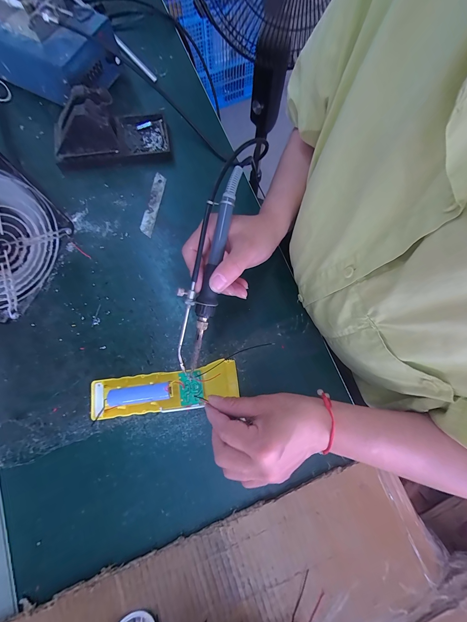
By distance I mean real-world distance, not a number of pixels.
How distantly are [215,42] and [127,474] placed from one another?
160.3cm

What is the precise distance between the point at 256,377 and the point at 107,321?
199 mm

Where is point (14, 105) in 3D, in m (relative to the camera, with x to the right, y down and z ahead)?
(-0.332, -0.311, 0.381)

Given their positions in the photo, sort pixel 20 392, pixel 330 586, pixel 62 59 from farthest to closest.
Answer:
pixel 62 59
pixel 20 392
pixel 330 586

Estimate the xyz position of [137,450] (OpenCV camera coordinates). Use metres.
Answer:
(-0.107, 0.156, 0.282)

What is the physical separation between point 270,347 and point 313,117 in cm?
25.5

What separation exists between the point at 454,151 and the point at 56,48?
46.7 centimetres

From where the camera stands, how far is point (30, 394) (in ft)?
0.949

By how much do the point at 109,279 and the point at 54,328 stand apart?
0.292 ft

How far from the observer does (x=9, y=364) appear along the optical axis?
297mm

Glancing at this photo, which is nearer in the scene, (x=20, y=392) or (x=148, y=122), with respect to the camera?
(x=20, y=392)

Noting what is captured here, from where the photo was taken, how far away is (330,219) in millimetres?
232

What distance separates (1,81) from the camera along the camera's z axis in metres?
0.387

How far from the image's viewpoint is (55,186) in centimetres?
35.5

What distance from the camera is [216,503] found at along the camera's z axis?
0.273m

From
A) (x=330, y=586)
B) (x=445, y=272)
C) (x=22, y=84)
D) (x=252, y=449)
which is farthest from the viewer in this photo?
(x=22, y=84)

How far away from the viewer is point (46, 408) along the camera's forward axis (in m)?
0.288

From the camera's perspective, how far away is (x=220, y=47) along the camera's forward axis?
1134 mm

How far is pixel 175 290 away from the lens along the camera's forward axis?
0.330m

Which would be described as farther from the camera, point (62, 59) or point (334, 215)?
point (62, 59)

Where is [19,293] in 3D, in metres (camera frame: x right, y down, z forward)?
(-0.248, -0.020, 0.292)

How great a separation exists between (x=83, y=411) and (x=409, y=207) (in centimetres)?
37.1

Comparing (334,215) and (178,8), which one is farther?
(178,8)
